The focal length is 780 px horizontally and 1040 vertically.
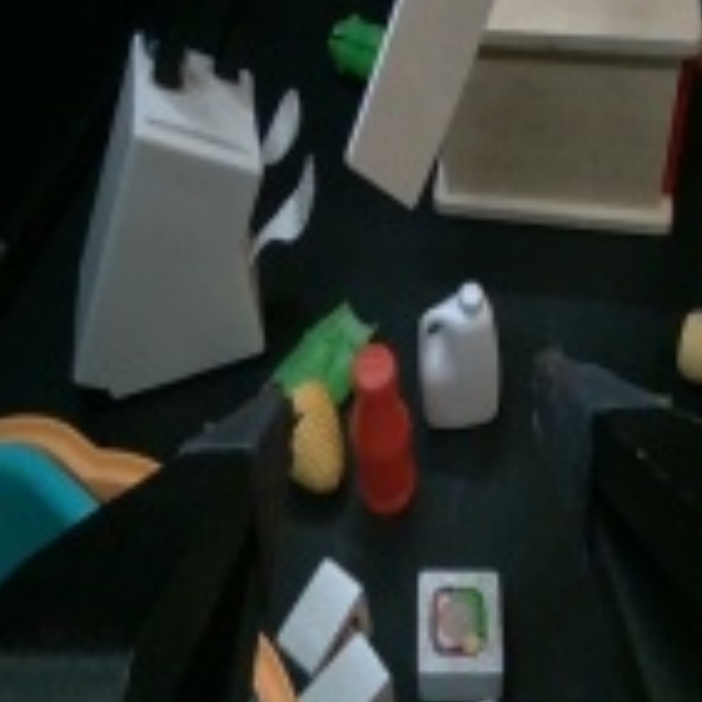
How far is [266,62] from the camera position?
496 mm

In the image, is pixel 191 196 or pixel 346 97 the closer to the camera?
pixel 191 196

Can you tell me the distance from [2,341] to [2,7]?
0.439 feet

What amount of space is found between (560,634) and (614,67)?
0.611 feet

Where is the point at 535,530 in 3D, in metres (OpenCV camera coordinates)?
(0.075, 0.054, 0.318)

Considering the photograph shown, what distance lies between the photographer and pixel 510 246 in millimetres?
391

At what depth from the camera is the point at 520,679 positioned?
29.0cm

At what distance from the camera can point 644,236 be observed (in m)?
0.381

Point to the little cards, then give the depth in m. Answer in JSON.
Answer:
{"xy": [455, 629], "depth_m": 0.290}

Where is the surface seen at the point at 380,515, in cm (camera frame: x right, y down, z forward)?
(1.3, 5.1, 33.2)

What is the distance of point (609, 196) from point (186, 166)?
20.6 centimetres

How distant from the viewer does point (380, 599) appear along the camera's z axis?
0.315 m

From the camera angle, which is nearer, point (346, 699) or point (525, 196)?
point (346, 699)

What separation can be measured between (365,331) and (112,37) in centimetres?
25.3

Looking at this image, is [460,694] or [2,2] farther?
[2,2]

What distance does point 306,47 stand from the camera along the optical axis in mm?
498

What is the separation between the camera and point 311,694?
0.917 ft

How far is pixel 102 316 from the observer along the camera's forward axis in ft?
1.164
